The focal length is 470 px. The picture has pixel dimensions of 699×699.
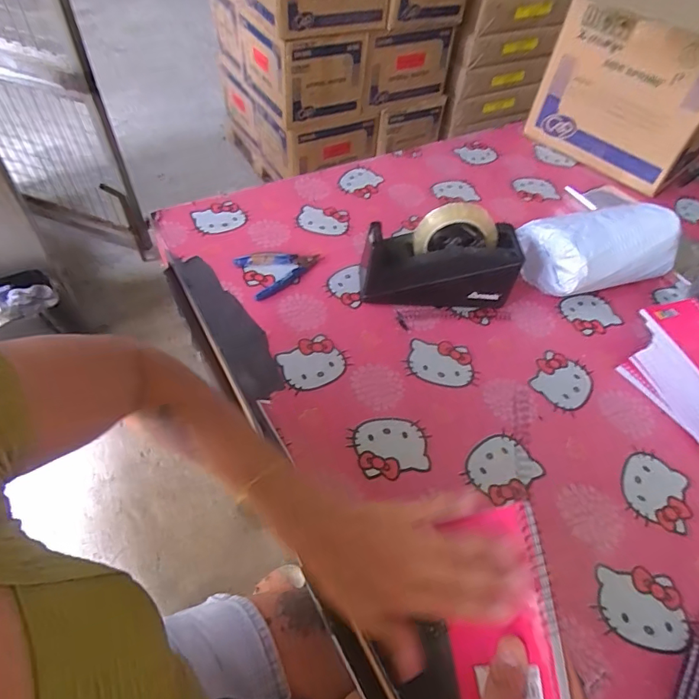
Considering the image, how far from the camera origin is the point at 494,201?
0.862 meters

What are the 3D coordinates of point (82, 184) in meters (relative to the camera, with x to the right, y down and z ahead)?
(-1.169, -0.720, 2.087)

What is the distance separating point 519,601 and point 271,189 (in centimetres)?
71.2

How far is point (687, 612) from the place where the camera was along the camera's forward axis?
0.436 meters

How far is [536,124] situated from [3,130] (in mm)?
1964

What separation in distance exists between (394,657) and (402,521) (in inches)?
3.60

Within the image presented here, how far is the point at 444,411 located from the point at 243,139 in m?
2.344

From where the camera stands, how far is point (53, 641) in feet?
0.707

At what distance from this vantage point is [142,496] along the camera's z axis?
4.495ft

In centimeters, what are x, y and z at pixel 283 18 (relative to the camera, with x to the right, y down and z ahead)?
(-22.9, -114.4, 167.2)

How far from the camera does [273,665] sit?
52.0 centimetres

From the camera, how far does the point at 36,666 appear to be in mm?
205

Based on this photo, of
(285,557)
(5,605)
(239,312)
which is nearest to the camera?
(5,605)

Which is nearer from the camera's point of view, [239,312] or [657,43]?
[239,312]

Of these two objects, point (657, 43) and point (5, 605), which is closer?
point (5, 605)

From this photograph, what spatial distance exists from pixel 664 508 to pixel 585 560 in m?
0.121

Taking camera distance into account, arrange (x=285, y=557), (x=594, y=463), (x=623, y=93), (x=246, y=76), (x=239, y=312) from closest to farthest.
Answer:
1. (x=594, y=463)
2. (x=239, y=312)
3. (x=623, y=93)
4. (x=285, y=557)
5. (x=246, y=76)

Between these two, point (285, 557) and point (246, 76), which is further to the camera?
point (246, 76)

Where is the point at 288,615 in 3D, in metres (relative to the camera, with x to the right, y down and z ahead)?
(-0.076, 0.331, 0.575)

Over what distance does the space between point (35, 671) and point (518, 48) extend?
274.9 cm

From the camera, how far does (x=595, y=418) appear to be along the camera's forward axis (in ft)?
1.859

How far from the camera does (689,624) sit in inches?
16.86

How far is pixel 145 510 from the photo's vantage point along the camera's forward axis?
1341mm
